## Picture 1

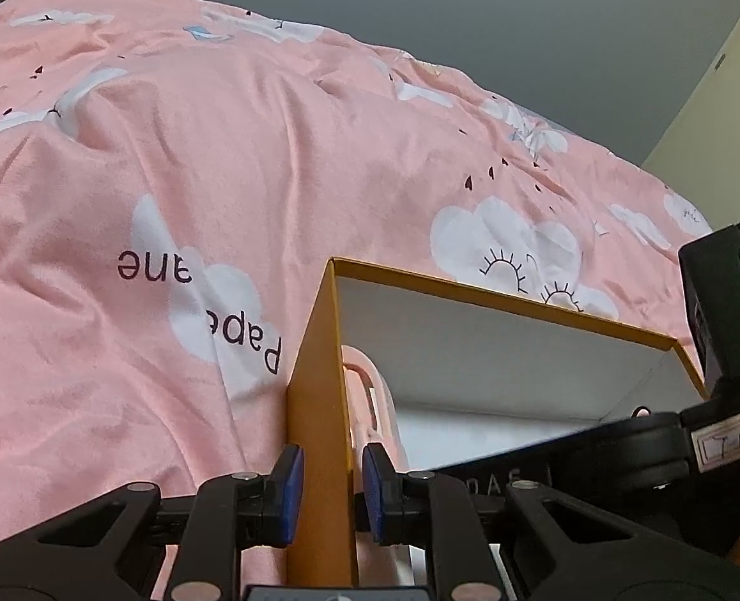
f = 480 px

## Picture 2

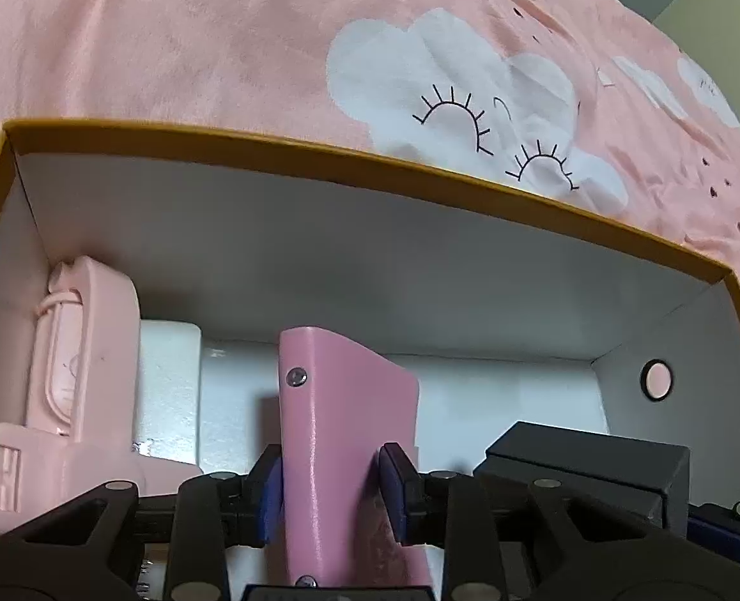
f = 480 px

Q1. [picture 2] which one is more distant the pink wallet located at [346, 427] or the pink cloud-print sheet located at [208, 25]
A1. the pink cloud-print sheet

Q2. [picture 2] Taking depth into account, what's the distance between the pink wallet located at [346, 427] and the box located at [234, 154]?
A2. 8.3 centimeters

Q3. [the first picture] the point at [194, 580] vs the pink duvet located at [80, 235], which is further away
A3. the pink duvet located at [80, 235]

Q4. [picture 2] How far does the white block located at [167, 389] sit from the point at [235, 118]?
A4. 12.9 centimeters

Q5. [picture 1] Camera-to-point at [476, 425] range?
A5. 34.7 centimeters

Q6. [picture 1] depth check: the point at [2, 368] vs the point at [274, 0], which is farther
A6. the point at [274, 0]

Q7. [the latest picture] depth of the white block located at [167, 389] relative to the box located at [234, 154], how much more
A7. 3.8 centimeters

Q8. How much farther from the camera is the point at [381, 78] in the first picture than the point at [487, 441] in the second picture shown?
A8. 36.4 centimeters

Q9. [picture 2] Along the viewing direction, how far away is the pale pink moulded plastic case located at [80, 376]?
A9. 10.8 centimeters

